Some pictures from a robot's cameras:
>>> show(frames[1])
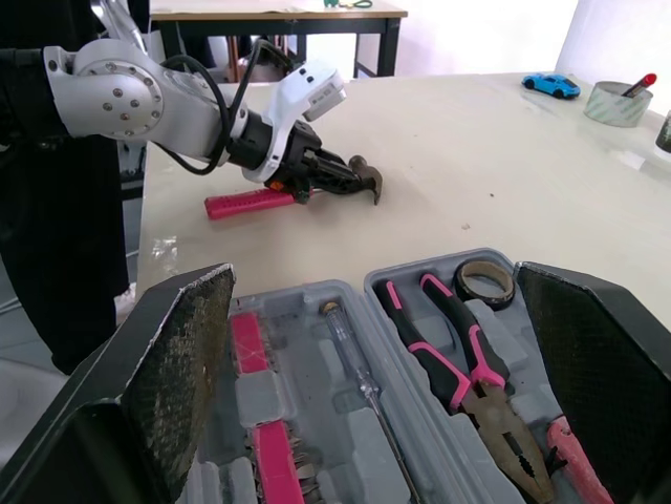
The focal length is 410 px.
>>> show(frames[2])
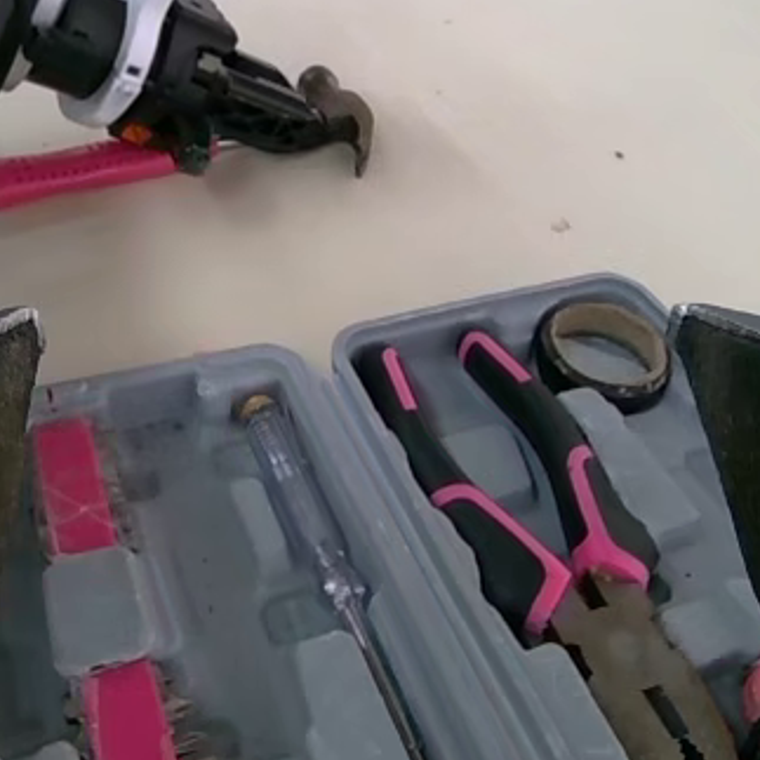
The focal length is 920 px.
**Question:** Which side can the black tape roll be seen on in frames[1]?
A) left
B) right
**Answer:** B

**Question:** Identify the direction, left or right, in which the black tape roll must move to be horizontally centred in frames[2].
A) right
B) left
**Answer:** B

